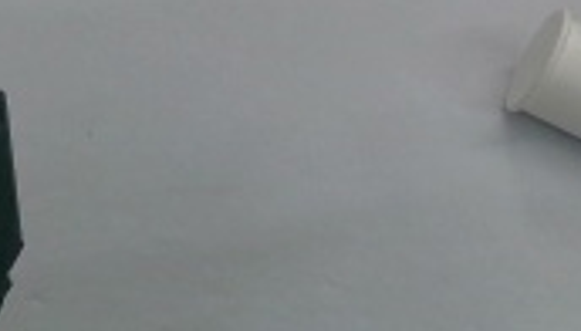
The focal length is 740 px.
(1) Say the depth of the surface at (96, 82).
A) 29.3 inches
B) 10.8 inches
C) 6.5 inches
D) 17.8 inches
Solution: C) 6.5 inches
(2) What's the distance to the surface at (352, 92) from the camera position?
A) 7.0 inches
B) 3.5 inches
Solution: A) 7.0 inches
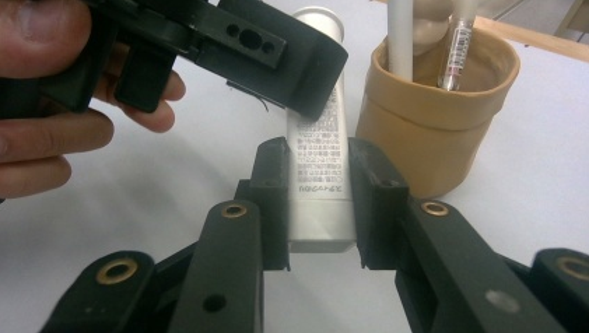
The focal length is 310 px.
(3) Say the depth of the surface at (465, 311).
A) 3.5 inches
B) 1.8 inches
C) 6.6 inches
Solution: B) 1.8 inches
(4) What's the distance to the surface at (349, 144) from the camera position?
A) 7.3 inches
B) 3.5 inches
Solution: B) 3.5 inches
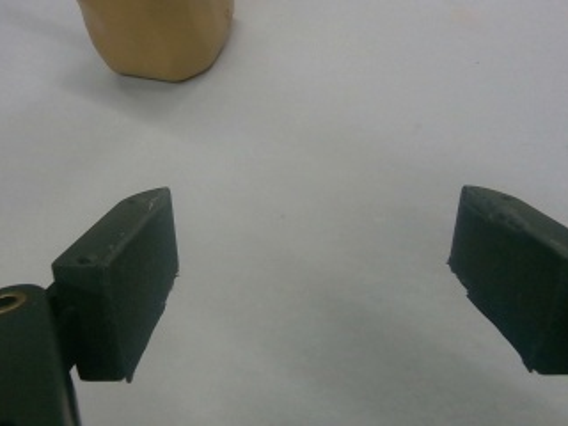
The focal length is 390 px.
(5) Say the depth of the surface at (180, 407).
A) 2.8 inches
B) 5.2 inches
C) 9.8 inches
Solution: B) 5.2 inches
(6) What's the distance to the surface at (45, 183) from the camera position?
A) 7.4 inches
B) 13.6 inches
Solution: A) 7.4 inches
